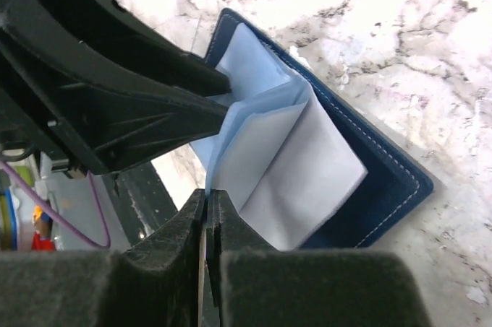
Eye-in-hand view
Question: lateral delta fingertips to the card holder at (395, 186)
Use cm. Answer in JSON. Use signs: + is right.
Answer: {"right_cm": 7.9}

